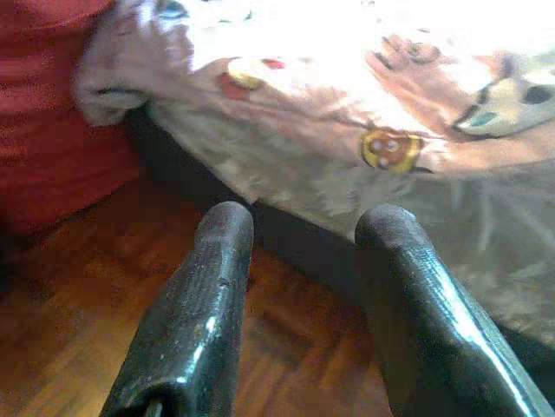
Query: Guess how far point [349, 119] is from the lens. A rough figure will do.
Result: 20 in
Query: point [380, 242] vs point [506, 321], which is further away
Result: point [506, 321]
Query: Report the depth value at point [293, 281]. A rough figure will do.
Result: 33 in
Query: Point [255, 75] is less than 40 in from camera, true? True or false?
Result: true
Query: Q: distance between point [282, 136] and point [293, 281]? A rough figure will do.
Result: 16 in
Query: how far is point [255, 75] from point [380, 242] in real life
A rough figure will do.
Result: 20 in
